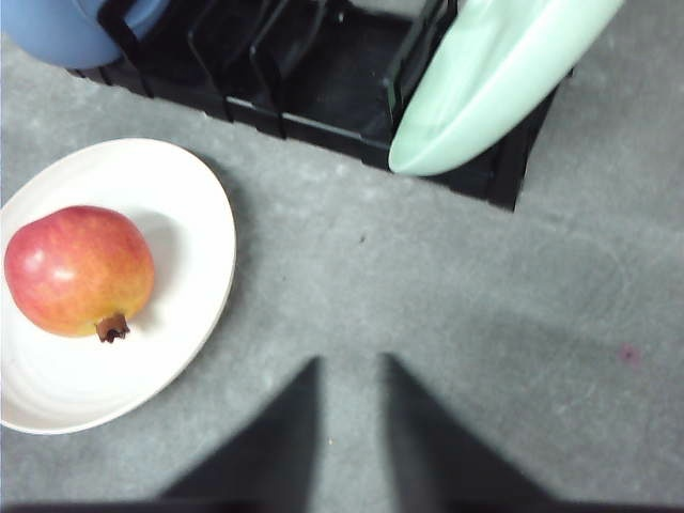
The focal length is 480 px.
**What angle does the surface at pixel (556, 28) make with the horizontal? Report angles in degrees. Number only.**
71

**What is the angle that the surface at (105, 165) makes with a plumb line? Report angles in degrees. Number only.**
40

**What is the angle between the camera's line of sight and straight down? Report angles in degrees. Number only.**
27

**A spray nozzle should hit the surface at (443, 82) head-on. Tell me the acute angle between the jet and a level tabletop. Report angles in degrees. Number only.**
65

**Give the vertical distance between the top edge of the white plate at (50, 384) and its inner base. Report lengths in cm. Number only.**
3

